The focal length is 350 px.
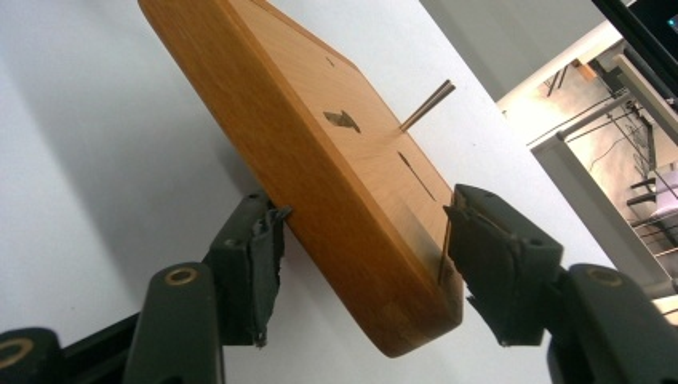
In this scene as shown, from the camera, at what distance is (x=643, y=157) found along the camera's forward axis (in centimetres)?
383.1

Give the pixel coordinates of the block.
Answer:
(320, 120)

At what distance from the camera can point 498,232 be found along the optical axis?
0.08 meters

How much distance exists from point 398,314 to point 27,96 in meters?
0.15

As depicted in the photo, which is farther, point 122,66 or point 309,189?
point 122,66

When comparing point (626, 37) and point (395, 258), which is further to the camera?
point (626, 37)

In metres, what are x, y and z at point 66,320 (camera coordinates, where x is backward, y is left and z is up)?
(-0.105, 0.083, -0.040)

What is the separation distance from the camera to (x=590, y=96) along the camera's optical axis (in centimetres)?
429.5

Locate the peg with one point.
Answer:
(427, 104)

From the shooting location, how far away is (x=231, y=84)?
0.270 ft

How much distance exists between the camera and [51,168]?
123mm

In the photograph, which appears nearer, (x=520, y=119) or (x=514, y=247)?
(x=514, y=247)

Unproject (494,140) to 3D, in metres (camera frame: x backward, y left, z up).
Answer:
(-0.374, -0.169, 0.056)

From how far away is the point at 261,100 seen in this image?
0.08 metres

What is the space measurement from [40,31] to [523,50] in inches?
69.52

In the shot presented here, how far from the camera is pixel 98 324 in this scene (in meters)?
0.11

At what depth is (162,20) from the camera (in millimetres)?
84

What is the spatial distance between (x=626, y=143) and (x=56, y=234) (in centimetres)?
524.3

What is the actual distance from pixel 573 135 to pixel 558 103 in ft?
7.54
